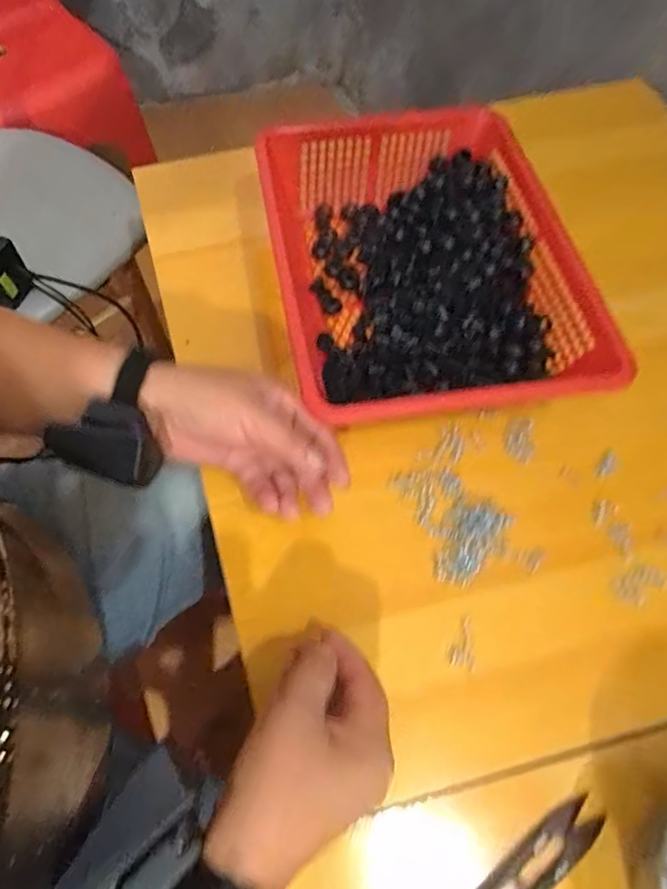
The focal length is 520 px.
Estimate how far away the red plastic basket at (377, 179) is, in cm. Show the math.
Opposite edges: (300, 393), (626, 343)
Real size ≈ 27.8 cm
Apparent size = √((626 - 300)² + (393 - 343)²) = 330 px
Depth = focal length · real size / apparent size = 520 · 27.8 / 330 = 43.8 cm
